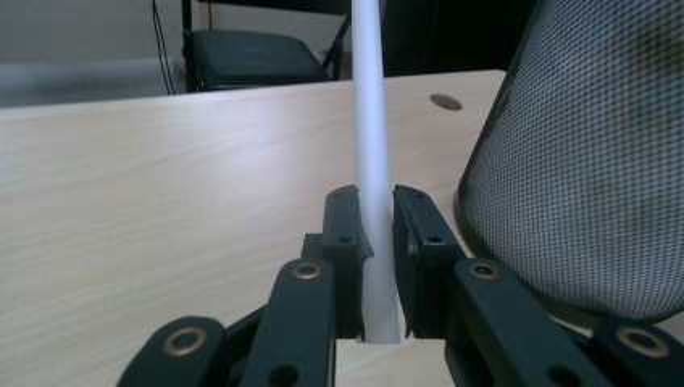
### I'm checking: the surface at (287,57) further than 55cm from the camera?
yes

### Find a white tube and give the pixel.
(371,145)

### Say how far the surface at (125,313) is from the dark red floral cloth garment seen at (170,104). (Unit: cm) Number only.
no dark red floral cloth garment in this image

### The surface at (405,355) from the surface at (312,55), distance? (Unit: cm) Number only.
115.2

